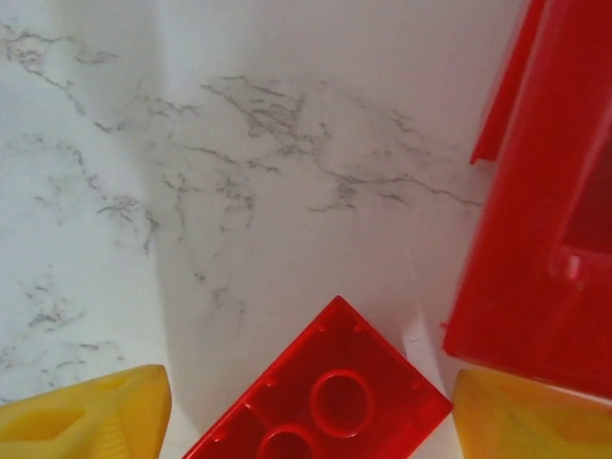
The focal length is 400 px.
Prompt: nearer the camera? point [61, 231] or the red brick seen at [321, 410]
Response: the red brick seen at [321, 410]

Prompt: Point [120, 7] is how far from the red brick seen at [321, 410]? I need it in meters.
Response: 0.166 m

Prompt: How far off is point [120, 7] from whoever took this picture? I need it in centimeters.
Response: 15.8 cm

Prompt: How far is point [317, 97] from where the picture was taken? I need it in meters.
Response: 0.126 m

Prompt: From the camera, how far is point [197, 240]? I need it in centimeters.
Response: 12.2 cm

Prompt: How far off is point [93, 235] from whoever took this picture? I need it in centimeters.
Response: 13.1 cm

